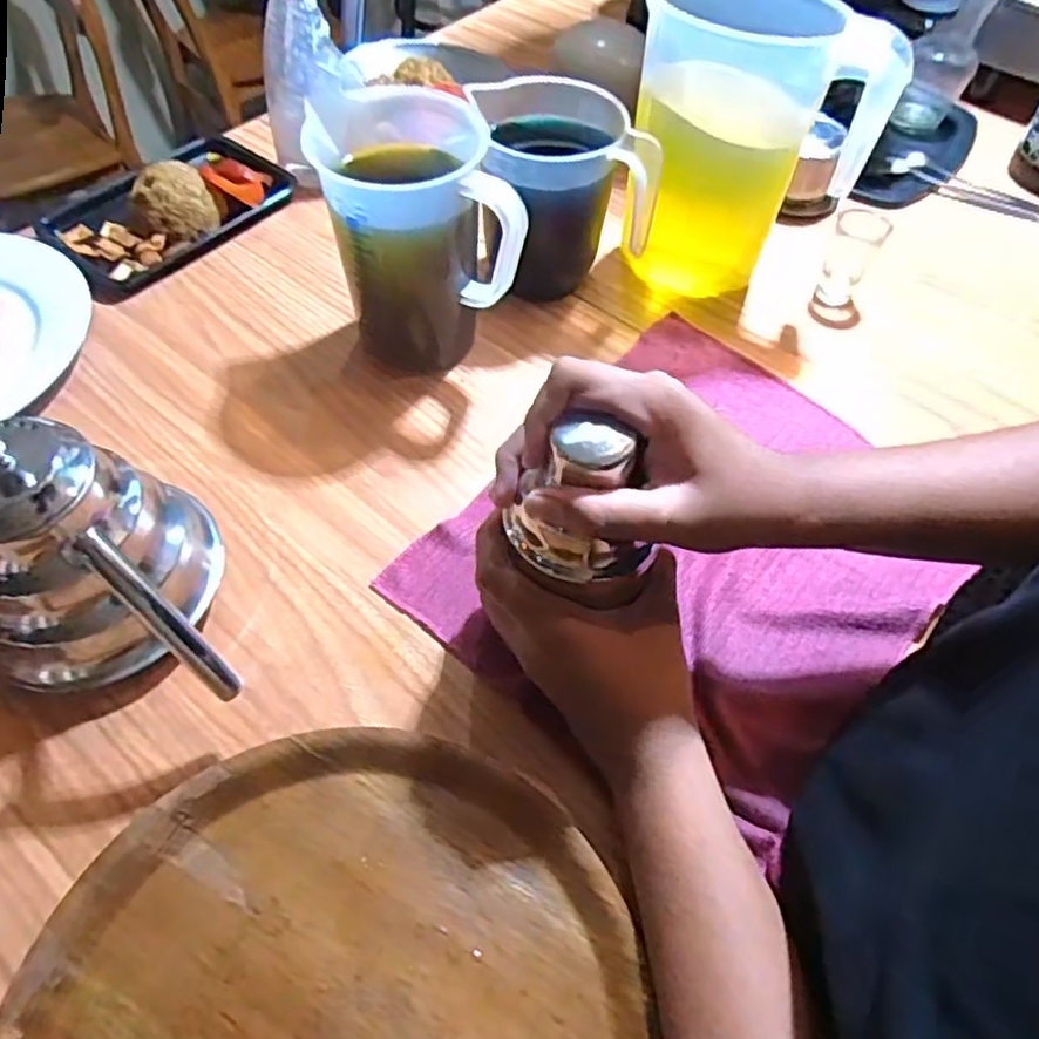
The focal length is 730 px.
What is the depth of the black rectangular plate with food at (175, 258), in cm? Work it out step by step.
Edges: (76, 267), (269, 159)
Real size ≈ 20.1 cm
Apparent size = √((269 - 76)² + (267 - 159)²) = 221 px
Depth = focal length · real size / apparent size = 730 · 20.1 / 221 = 66.4 cm
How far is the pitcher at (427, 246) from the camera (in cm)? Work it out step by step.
Edges: (359, 88), (450, 370)
Real size ≈ 21.5 cm
Apparent size = √((450 - 359)² + (370 - 88)²) = 296 px
Depth = focal length · real size / apparent size = 730 · 21.5 / 296 = 53.0 cm
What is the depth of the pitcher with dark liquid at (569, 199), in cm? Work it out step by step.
Edges: (550, 74), (550, 302)
Real size ≈ 18.6 cm
Apparent size = 302 - 74 = 228 px
Depth = focal length · real size / apparent size = 730 · 18.6 / 228 = 59.6 cm
